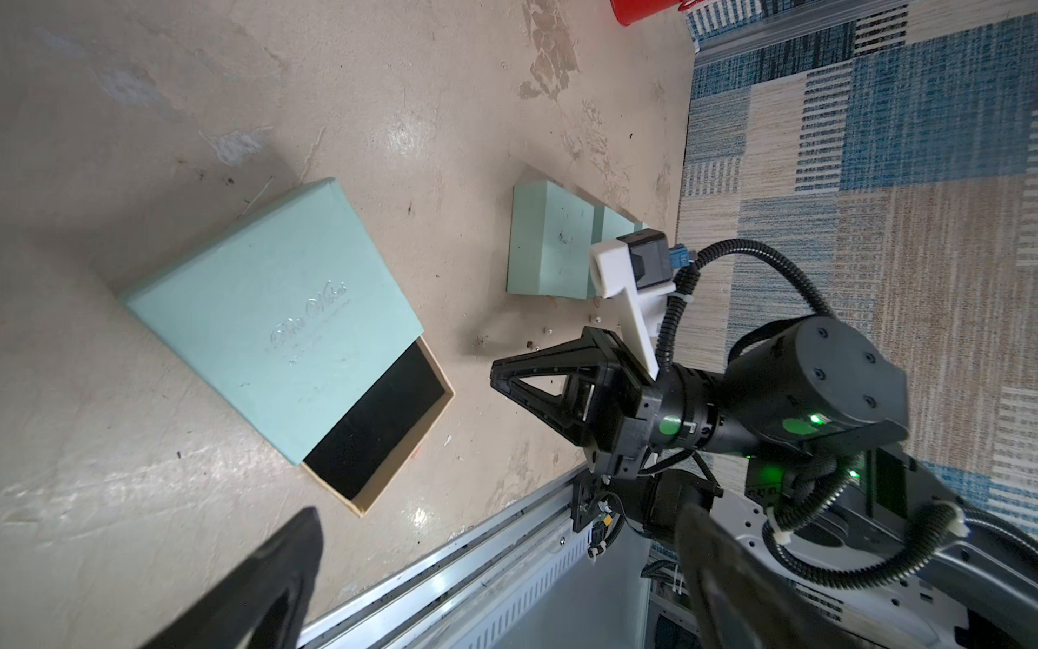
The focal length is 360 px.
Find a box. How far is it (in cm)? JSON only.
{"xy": [286, 316], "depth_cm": 15.0}
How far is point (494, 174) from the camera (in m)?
0.299
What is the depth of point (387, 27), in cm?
21.7
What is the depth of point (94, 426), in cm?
13.6
